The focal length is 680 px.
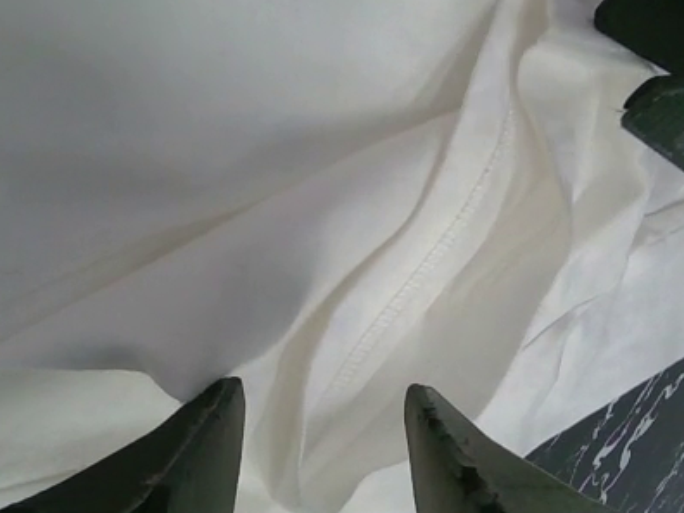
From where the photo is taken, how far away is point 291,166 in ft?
0.52

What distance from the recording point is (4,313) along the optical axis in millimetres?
127

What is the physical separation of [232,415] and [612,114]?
0.15 metres

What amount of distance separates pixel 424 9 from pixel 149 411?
115 millimetres

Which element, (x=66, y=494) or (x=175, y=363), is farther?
(x=175, y=363)

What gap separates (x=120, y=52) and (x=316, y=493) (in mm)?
130

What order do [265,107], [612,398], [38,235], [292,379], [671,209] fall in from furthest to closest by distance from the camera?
1. [612,398]
2. [671,209]
3. [292,379]
4. [265,107]
5. [38,235]

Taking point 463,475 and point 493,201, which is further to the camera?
point 493,201

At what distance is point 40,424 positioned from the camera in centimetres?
14.0

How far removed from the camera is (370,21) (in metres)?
0.15

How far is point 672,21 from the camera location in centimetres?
17.9

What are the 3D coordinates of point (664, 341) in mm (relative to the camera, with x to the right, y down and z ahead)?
(179, 47, 371)

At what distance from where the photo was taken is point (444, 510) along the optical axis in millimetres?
103

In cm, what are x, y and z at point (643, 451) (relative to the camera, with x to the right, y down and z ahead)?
(21.6, 14.0, 47.3)

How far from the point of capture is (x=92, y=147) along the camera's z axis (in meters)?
0.13

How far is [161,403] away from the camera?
15.8 centimetres

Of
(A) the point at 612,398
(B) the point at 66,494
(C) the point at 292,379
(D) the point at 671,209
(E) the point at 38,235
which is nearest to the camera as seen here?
(B) the point at 66,494

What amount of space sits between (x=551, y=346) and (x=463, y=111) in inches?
4.98

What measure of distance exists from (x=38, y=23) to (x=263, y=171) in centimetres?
5.5

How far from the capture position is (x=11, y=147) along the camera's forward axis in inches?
4.71

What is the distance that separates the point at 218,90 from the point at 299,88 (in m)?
0.02

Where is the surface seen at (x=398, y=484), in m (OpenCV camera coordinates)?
(0.019, 0.078, 0.226)
